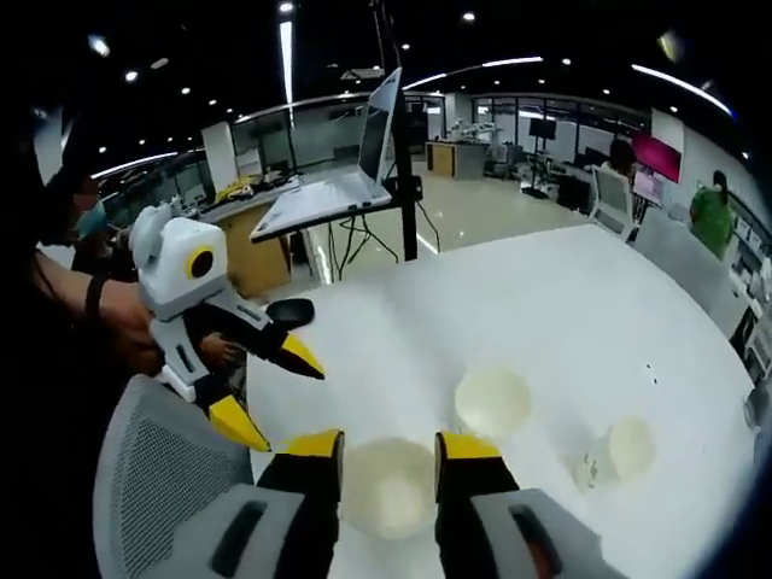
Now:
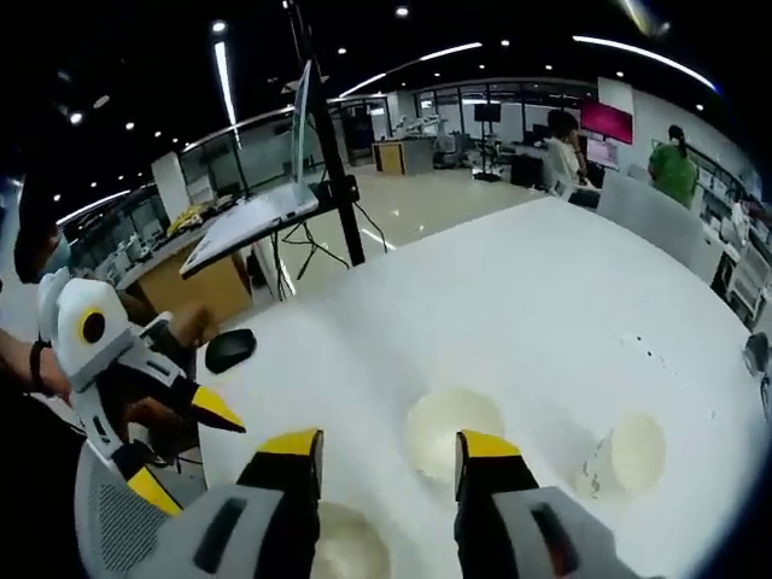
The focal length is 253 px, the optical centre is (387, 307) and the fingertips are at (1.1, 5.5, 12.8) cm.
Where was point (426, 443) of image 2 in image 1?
[465, 413]
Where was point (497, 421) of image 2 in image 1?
[527, 402]
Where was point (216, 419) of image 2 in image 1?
[300, 363]
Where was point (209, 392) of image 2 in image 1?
[296, 341]
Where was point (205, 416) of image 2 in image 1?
[289, 360]
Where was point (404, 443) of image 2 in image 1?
[446, 412]
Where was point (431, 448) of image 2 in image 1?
[469, 418]
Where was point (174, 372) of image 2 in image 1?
[265, 319]
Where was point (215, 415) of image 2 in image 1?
[301, 360]
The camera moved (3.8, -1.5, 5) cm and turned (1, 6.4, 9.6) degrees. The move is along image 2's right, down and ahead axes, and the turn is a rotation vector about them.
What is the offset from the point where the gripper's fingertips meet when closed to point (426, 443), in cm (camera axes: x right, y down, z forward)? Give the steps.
Match in image 1: (465, 413)
Lens distortion: too large to triangulate
Depth ≈ 15.4 cm
Right of the camera ≈ 2.7 cm
Down from the camera ≈ 9.3 cm
From the fingertips = (right, down, depth) - fingertips = (2.7, 9.3, 15.4) - (1.1, 5.5, 12.8) = (1.6, 3.8, 2.6) cm
Between the fingers? no
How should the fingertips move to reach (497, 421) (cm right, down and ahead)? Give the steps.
Match in image 1: (527, 402)
Lens distortion: too large to triangulate
Depth ≈ 15.4 cm
Right of the camera ≈ 7.8 cm
Down from the camera ≈ 8.1 cm
From the fingertips = (right, down, depth) - fingertips = (7.8, 8.1, 15.4) - (1.1, 5.5, 12.8) = (6.7, 2.6, 2.6) cm
Between the fingers? no
